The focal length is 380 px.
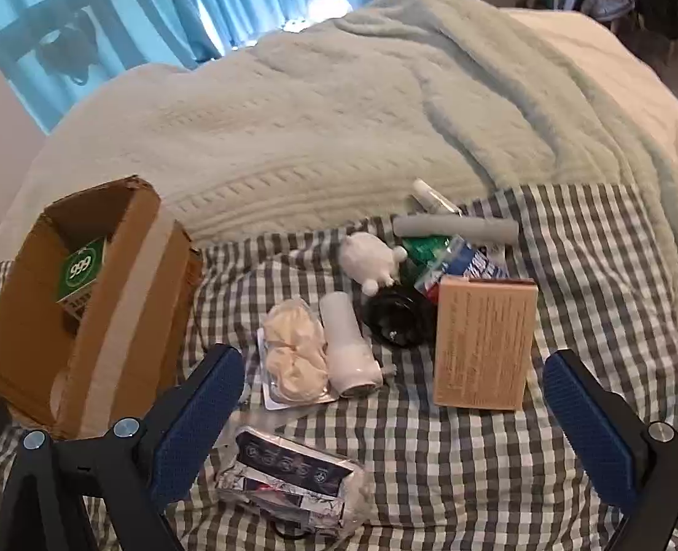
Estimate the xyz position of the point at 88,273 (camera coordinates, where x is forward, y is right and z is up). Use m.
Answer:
(0.403, -0.318, -0.006)

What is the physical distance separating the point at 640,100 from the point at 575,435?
66.4 cm

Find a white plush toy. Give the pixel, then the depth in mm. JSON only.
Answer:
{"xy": [371, 257], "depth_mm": 353}

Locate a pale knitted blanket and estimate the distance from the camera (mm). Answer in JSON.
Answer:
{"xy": [335, 125], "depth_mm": 510}

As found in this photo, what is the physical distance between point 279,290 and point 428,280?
0.170 meters

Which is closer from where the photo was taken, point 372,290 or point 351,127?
point 372,290

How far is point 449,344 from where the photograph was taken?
10.77 inches

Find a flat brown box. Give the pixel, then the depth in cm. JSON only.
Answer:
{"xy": [485, 343], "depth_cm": 26.3}

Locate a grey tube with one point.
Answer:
(457, 226)

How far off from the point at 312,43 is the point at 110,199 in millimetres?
480

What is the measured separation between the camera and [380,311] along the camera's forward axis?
34.7 cm

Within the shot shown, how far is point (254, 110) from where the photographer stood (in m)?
0.581

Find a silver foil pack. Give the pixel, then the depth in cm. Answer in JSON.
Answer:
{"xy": [292, 481], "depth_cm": 27.3}

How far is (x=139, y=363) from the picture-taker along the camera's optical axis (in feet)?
1.043

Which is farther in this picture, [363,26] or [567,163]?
[363,26]

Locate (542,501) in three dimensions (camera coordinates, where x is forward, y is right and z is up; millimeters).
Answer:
(234, 154, -189)

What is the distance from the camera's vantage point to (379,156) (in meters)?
0.421

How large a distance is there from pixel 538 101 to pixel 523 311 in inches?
11.88

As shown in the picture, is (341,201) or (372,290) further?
(341,201)

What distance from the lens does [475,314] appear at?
0.261 m

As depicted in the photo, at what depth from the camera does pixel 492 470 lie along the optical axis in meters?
0.252

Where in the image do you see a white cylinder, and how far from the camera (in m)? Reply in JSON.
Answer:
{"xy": [348, 343], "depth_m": 0.334}

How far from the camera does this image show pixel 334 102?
53.6 centimetres
